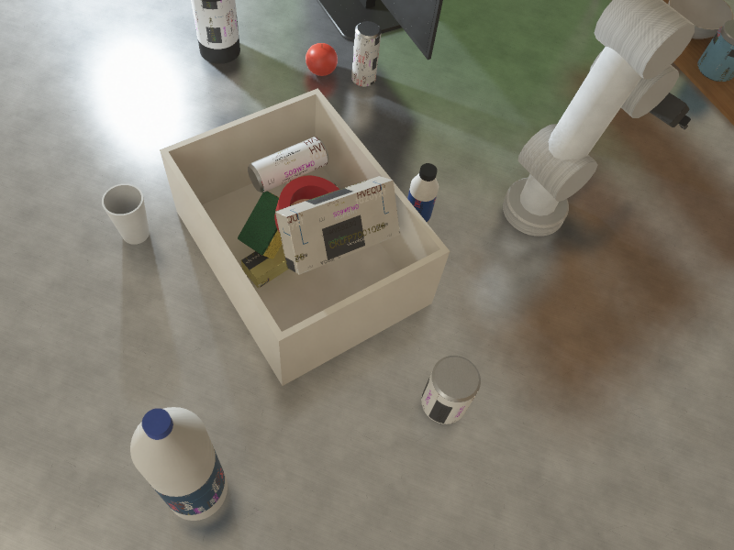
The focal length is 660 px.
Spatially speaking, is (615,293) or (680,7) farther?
(680,7)

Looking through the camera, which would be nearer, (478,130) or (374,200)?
(374,200)

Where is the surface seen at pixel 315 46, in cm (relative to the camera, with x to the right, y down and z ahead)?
(-11.0, -48.5, 138.8)

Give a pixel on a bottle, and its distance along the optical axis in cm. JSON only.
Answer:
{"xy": [424, 191], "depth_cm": 115.0}

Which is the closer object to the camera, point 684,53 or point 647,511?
point 647,511

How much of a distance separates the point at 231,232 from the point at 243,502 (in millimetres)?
480

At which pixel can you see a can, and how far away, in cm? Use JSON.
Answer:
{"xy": [365, 53], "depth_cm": 134.0}

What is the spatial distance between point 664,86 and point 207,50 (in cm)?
90.6

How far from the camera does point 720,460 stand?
1053 mm

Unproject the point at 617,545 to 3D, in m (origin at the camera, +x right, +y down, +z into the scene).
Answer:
(0.372, 0.402, 0.972)

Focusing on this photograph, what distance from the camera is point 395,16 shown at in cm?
140.6

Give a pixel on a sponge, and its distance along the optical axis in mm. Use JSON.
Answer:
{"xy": [262, 227], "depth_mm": 1112}

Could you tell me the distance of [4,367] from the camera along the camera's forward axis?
1037 mm

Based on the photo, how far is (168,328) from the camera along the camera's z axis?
109.4cm

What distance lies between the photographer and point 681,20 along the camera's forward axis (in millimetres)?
908

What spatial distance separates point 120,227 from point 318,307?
365mm

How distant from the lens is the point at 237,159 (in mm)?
1182

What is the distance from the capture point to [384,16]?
153.3 centimetres

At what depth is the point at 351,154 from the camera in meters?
1.145

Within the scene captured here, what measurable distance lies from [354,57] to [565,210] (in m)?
0.536
